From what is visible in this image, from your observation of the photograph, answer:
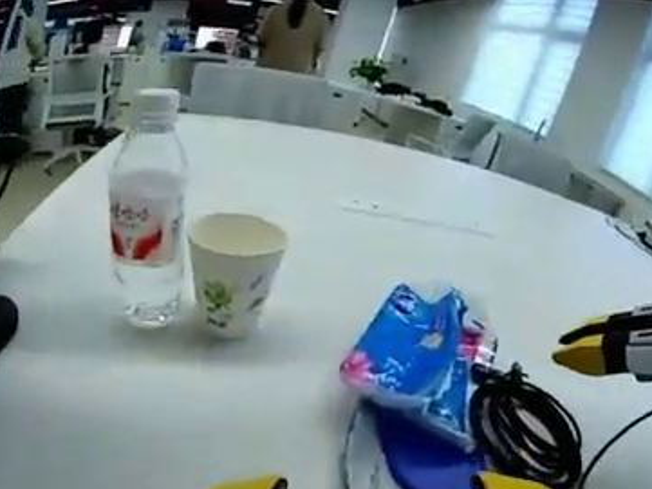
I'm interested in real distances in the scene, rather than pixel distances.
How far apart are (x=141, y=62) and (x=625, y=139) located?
17.421 feet

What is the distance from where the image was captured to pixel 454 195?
2.641 feet

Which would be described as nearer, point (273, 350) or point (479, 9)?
point (273, 350)

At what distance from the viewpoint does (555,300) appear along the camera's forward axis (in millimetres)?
474

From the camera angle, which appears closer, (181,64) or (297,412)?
(297,412)

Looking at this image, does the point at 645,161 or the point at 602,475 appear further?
the point at 645,161

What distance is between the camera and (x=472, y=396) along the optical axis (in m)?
0.26

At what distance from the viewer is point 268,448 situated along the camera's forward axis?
20.5cm

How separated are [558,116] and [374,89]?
173.7cm

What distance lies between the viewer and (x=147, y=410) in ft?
0.69

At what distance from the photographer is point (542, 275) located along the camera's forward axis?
541 mm

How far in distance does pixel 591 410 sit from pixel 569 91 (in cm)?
343.2

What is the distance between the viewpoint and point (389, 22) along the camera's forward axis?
5.55 m

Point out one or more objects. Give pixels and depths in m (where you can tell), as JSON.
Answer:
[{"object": "blue tissue pack", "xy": [414, 354], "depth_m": 0.261}, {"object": "water bottle", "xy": [147, 208]}, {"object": "paper cup", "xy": [233, 269], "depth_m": 0.249}, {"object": "black cable coil", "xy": [528, 430]}, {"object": "white table", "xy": [80, 442], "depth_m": 0.173}]

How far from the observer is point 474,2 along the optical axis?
13.831 ft

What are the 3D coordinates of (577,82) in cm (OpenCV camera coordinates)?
(208.8, -155.2, 261.0)

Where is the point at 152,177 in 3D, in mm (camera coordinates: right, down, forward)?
(-111, -46, 226)

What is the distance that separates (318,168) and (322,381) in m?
0.53
